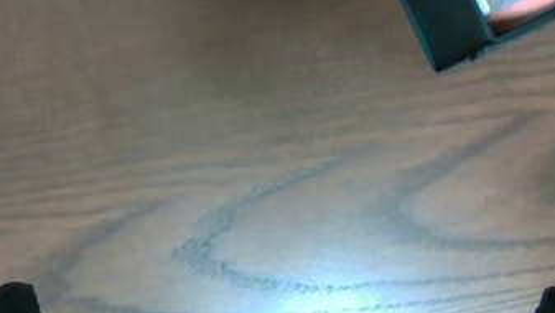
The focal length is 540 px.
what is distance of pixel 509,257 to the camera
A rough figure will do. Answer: 31 cm
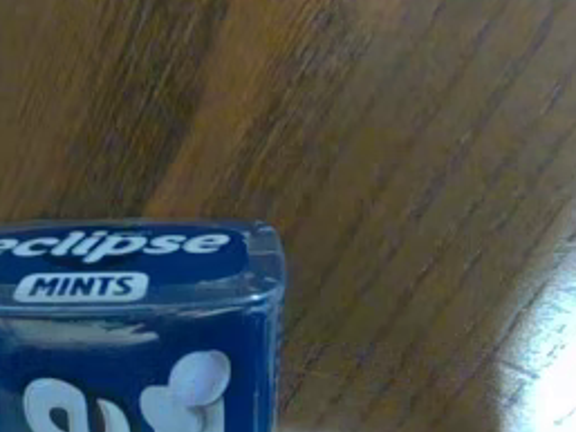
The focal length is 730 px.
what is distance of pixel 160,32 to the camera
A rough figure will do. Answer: 8 cm
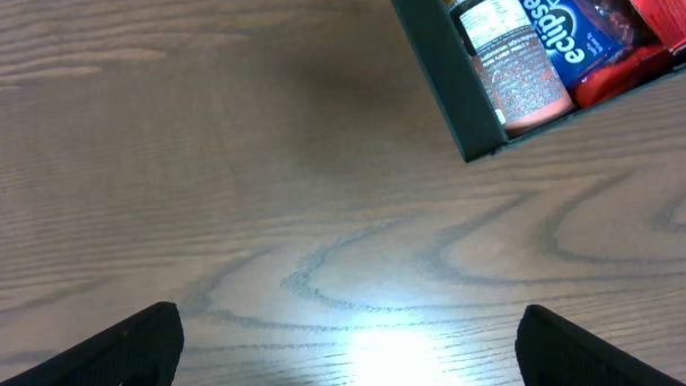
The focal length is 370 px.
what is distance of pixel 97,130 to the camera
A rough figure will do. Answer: 32 cm
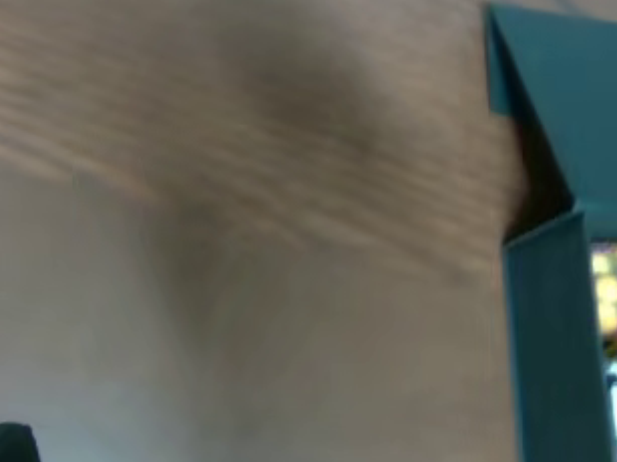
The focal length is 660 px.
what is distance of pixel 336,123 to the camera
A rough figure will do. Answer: 40 cm
